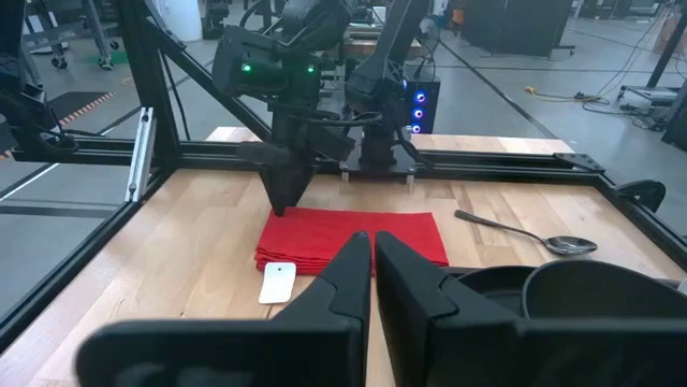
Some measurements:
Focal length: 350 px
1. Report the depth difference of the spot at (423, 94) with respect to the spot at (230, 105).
About 200.3 centimetres
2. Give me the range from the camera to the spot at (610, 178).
About 55.3 centimetres
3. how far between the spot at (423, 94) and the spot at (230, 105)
About 222.2 centimetres
